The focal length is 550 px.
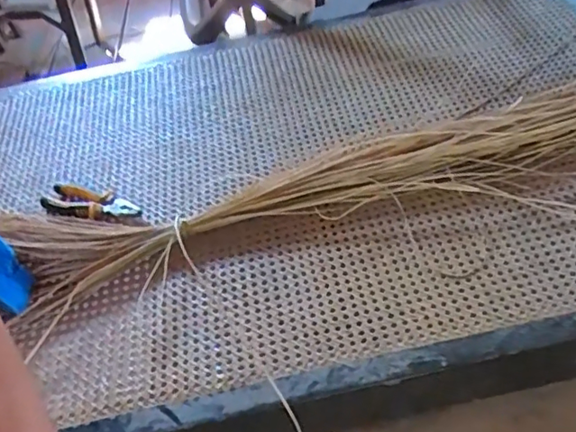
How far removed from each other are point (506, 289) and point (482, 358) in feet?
0.306

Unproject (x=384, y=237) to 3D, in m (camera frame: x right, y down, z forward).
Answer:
(0.124, 0.028, 0.704)

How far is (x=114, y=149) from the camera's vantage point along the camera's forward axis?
924 millimetres

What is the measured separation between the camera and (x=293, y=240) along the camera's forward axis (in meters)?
0.725

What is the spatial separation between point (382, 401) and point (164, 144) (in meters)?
0.540

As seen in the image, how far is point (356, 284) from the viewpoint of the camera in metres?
0.663

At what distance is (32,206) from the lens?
0.838m

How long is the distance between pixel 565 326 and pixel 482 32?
610 mm

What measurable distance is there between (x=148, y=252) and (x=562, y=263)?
1.688ft

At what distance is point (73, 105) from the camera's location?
102.2 cm

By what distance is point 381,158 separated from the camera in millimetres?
761

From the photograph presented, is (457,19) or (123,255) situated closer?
(123,255)

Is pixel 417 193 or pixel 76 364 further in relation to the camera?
pixel 417 193

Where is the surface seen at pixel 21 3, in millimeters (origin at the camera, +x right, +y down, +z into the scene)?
(-1182, -943, 2450)

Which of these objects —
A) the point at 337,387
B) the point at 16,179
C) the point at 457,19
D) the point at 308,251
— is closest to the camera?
the point at 337,387

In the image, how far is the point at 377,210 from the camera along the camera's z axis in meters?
0.732

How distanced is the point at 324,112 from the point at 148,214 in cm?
32.4

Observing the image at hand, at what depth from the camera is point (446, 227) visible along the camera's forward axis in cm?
69.9

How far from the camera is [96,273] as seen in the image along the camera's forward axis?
0.725 m

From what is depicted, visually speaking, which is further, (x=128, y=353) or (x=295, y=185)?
(x=295, y=185)

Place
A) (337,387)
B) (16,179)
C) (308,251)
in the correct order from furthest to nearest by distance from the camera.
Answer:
1. (16,179)
2. (308,251)
3. (337,387)

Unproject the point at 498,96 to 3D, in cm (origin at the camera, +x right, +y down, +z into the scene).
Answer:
(33.2, -19.0, 86.1)

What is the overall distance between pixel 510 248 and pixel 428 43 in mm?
490
